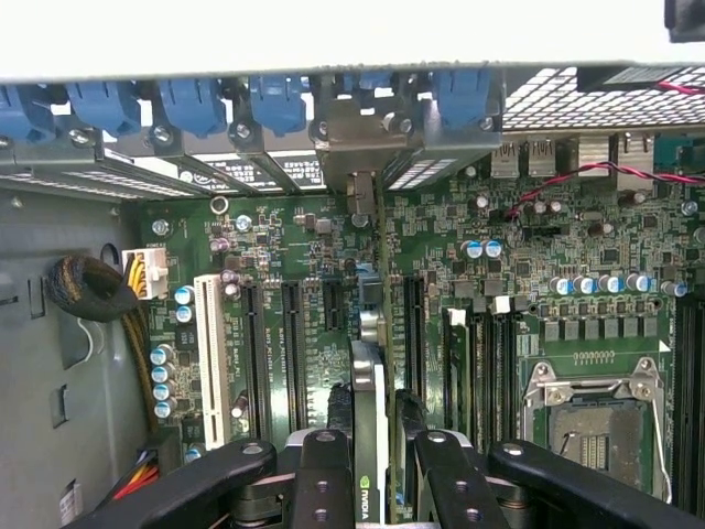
Prompt: Tell which is farther away: the CPU socket located at [594, 424] or the gpu located at [373, 380].
Response: The CPU socket.

Prompt: At what distance from the camera does pixel [247, 154] appear?
Response: 0.113 m.

Prompt: What is the true 3D distance from the motherboard located at [530, 252] to the gpu located at [373, 380]?
Response: 0.122 m.

Prompt: Give me the range from the camera to the motherboard located at [530, 252].
Response: 0.222 m.

Prompt: Compute the depth of pixel [489, 30] in camera coordinates.
Response: 0.068 m.

Prompt: At what distance from the camera does pixel [394, 200] appear?
Response: 0.219 m.

Prompt: What's the range from the camera to pixel [362, 137]?
Response: 0.109 m.

Prompt: What's the length of the vector from the CPU socket located at [594, 424] to pixel [579, 97]?
Response: 0.174 m.

